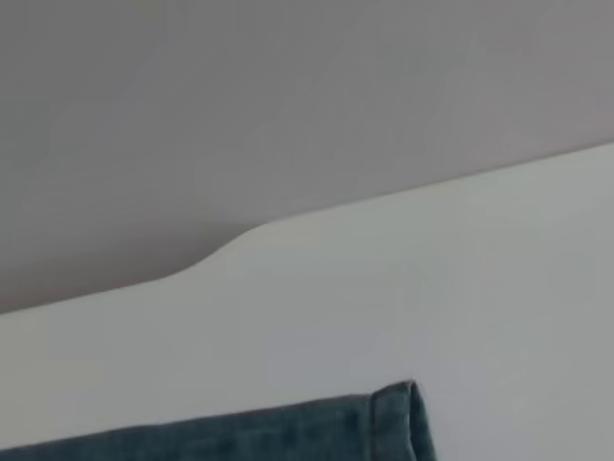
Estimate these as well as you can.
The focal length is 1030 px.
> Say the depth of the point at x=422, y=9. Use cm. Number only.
44.4
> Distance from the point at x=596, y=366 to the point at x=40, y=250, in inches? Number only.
11.7
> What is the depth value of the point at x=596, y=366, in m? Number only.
0.407
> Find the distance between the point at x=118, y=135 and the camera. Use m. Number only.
0.497
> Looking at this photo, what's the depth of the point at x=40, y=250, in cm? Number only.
55.6
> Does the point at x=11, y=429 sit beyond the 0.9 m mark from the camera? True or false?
False
